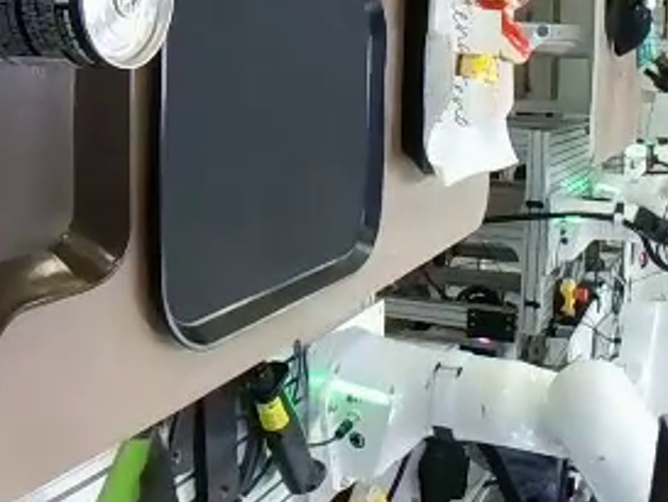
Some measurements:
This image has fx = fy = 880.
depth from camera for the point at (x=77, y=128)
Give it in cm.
45.0

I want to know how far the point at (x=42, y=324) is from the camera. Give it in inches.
17.6

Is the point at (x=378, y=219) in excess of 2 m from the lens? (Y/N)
N

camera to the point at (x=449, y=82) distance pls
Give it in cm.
85.8

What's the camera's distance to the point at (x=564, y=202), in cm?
306.8

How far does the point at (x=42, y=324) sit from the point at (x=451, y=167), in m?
0.560

